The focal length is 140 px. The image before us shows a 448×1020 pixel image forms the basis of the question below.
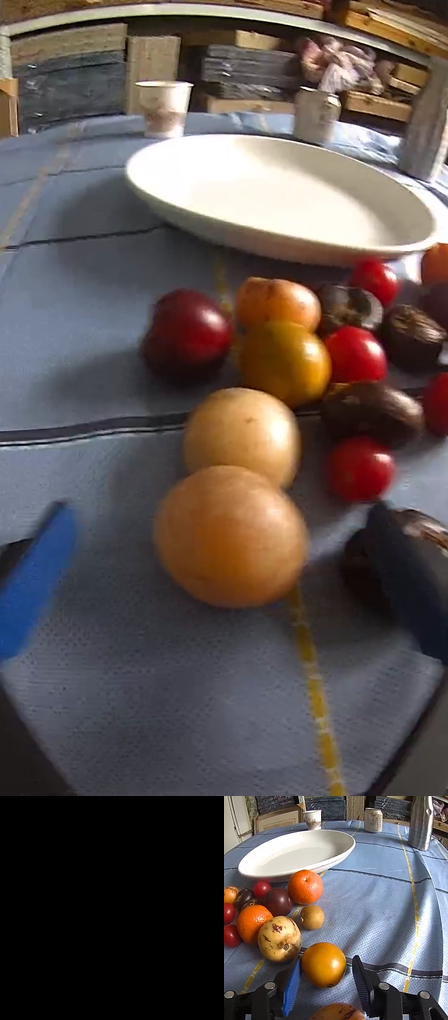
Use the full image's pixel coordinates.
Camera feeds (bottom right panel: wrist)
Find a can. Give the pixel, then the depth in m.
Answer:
(373,820), 0.404 m

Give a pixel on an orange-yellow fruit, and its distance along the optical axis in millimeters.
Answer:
[323,964], 99 millimeters

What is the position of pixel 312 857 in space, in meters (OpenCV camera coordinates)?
(-0.049, -0.110, 0.287)

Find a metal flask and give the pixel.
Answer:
[420, 817]

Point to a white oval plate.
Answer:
[292,854]

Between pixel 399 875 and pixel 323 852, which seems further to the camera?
pixel 323 852

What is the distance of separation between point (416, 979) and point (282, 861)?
31.8cm

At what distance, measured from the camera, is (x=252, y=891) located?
0.197m

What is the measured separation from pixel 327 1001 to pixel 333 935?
0.072 metres

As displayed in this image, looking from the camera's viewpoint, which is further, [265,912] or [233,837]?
[233,837]

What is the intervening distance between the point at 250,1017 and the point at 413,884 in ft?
0.941

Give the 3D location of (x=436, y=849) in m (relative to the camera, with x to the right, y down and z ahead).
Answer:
(0.326, -0.201, 0.348)

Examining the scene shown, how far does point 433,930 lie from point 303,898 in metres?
0.165

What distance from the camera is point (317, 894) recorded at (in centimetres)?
17.8

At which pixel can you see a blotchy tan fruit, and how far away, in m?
(280,939), 0.110 m

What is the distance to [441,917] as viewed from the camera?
14.9 centimetres

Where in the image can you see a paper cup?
(312, 819)

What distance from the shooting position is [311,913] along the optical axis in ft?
0.494

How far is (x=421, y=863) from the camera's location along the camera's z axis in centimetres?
26.5

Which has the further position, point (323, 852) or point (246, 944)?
point (323, 852)

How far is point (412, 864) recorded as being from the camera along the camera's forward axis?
0.268 meters

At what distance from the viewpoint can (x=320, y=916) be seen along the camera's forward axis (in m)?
0.153

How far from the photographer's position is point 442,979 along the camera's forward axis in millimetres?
99
